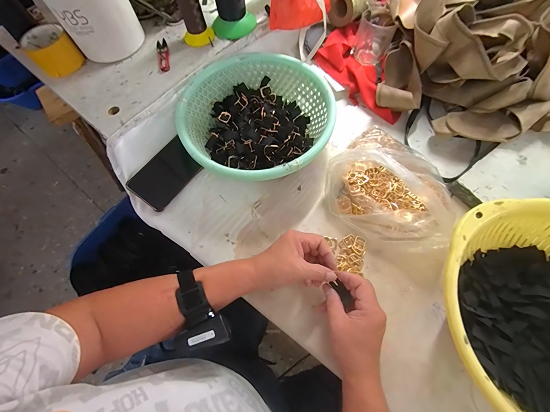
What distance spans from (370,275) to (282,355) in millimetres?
686

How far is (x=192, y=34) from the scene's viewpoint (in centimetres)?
51.3

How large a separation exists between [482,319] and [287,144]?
37.1 centimetres

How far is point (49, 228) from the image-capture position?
53.29 inches

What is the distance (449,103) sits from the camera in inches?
20.26

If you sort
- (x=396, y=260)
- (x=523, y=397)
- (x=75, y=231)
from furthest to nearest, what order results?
(x=75, y=231)
(x=396, y=260)
(x=523, y=397)

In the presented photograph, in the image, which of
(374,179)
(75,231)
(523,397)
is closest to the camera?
(523,397)

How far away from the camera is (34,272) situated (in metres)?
1.271

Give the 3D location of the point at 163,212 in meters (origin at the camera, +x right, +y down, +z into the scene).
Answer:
(-0.204, 0.011, 0.482)

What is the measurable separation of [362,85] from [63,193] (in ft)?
5.375

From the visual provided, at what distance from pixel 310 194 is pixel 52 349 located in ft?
1.278

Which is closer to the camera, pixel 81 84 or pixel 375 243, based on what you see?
pixel 375 243

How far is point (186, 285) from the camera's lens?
34.6 cm

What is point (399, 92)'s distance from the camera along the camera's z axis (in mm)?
484

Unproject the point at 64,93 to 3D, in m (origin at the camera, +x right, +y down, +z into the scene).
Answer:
(-0.404, -0.216, 0.506)

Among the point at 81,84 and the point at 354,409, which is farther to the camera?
the point at 81,84

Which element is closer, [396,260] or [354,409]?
[354,409]

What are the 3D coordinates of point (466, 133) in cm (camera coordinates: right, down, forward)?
(34.2, -13.0, 46.9)

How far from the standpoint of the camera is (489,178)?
1.443ft

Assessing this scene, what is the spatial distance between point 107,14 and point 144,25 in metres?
0.118

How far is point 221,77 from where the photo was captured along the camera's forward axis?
51.3 centimetres

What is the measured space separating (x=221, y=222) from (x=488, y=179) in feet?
1.504

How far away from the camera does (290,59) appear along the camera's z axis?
1.616 ft
